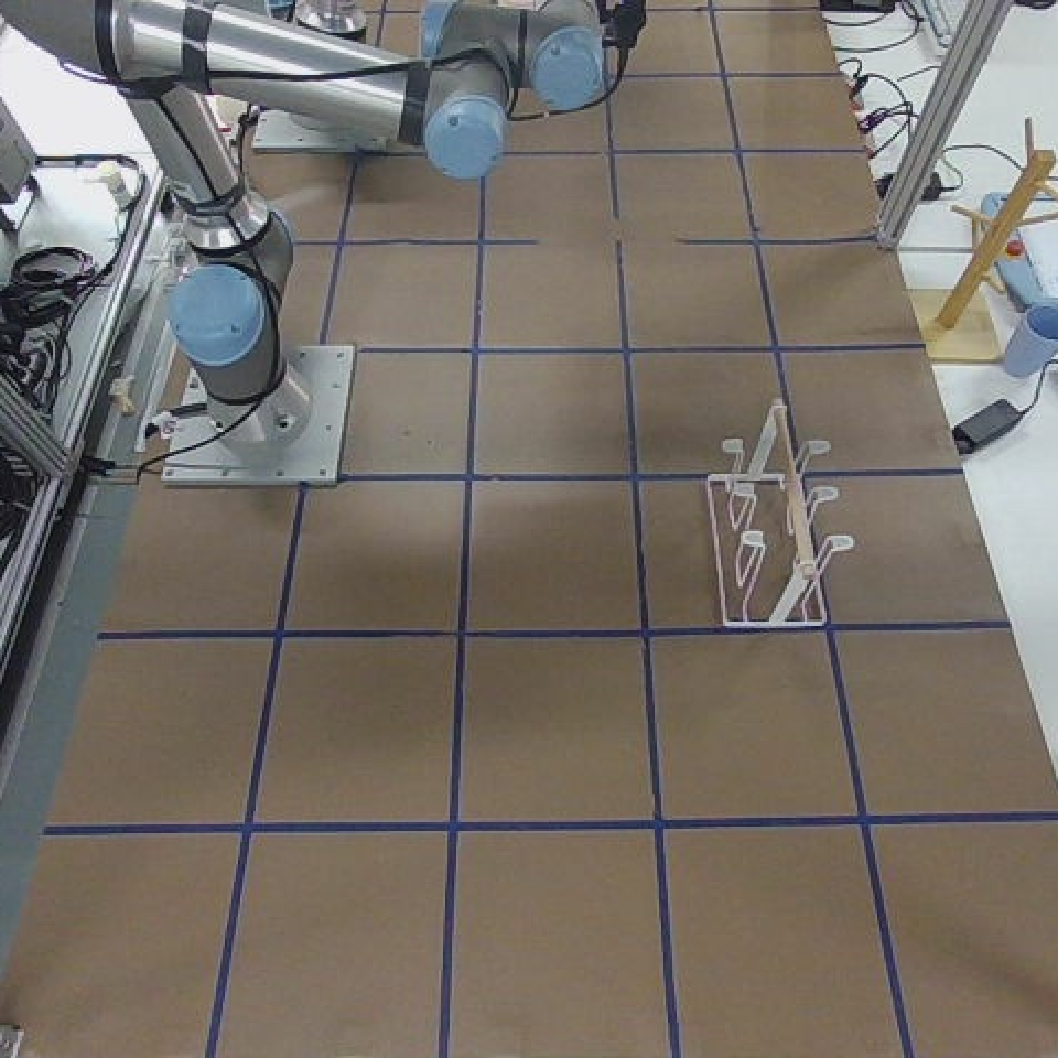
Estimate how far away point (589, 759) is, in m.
0.98
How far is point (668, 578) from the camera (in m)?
1.10
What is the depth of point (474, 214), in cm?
145.0
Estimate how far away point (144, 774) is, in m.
0.98
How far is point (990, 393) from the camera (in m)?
1.34
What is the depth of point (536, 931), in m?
0.89
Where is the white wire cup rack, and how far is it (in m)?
(770, 558), 1.110 m
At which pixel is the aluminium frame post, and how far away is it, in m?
(973, 42), 1.103 m
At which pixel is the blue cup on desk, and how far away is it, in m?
(1043, 329), 1.305 m
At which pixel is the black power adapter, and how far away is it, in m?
(1003, 415), 1.298 m
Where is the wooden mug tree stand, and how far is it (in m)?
(962, 329), 1.394 m
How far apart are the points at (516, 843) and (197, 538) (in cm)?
60.0
